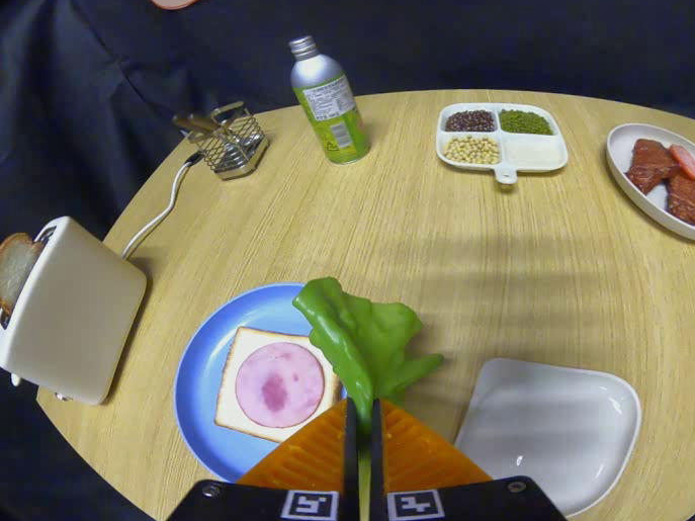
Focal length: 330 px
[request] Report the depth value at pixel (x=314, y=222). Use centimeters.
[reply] 37.8
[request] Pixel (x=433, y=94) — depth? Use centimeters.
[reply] 48.5
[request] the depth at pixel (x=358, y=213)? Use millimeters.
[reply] 364
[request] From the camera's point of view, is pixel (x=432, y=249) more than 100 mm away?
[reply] yes
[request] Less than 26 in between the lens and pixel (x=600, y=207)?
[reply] yes
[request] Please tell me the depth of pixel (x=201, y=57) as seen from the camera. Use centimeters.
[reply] 67.2
